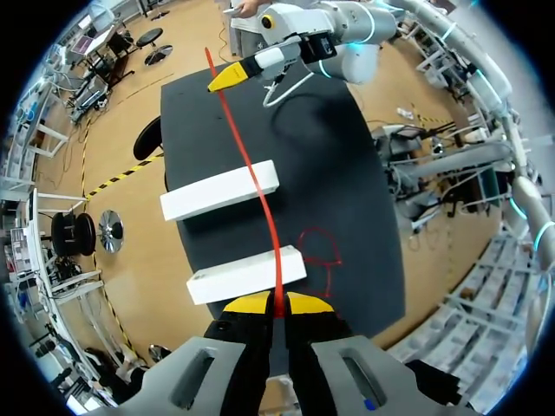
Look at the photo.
Prompt: Tell me the distance from the viewpoint to the spot at x=230, y=222. (Unit: cm) Number only.
Response: 49.2

Prompt: how far away is the table at x=348, y=155 from the camera in this shot
(Unit: cm) Number only. It may not be in the frame, in which case answer "can't see it".
Response: 54.5

